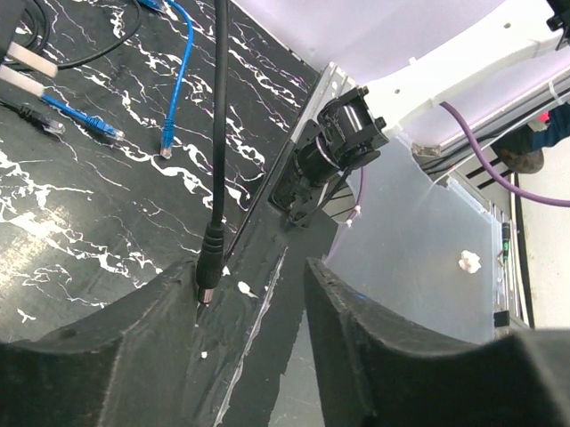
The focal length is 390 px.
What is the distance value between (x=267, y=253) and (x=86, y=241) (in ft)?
0.706

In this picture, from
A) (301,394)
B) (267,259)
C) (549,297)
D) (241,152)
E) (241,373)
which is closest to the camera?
(241,373)

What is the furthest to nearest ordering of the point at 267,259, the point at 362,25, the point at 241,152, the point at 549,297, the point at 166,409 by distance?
the point at 549,297 → the point at 362,25 → the point at 241,152 → the point at 267,259 → the point at 166,409

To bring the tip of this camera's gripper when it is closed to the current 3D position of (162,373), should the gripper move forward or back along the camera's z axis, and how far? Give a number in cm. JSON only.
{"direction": "back", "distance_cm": 5.9}

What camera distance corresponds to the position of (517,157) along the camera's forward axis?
1.517 m

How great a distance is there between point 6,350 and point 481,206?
0.988 meters

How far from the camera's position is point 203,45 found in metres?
0.579

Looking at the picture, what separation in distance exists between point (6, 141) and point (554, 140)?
1652mm

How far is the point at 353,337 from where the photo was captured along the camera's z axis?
0.077 metres

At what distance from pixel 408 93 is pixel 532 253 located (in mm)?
2871

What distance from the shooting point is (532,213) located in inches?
117.21

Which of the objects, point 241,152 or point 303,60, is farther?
point 303,60

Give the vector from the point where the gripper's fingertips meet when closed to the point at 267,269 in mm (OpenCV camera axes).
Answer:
(-9, 51, 331)

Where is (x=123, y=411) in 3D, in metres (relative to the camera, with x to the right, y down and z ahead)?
(-0.028, 0.034, 0.063)

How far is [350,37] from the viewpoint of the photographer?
72.3 centimetres

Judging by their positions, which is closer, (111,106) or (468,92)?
(111,106)

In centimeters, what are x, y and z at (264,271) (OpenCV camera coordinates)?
(-2.6, 7.2, 47.5)

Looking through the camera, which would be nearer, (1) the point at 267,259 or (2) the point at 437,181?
(1) the point at 267,259

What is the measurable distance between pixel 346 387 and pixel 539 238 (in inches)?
129.12

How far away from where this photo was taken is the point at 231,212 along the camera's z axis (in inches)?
18.94

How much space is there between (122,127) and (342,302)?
415 millimetres

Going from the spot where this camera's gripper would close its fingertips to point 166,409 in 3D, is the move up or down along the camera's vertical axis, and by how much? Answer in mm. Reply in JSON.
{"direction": "down", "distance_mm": 31}

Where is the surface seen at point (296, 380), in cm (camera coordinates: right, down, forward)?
(1.2, 19.0, 43.7)

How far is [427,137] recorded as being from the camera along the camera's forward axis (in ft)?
2.697

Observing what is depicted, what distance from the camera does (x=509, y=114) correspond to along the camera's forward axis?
0.715 metres

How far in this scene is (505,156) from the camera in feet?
4.971

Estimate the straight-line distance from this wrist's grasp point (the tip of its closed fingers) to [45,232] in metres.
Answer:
0.286
